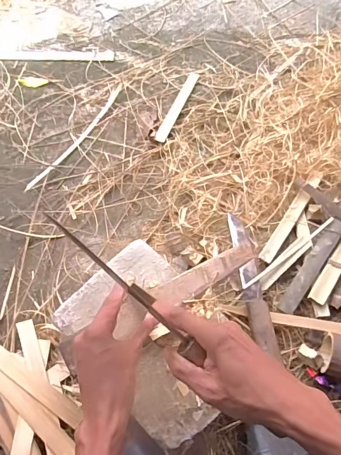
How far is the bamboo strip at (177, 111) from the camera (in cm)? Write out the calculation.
Endpoints: (195, 72), (157, 142)
Physical size ≈ 18.3 cm
Size in the image = √((195 − 157)² + (142 − 72)²) = 80 px
Focal length ≈ 370 px
Distance = focal length × physical size / size in the image = 370 × 18.3 / 80 = 84.6 cm
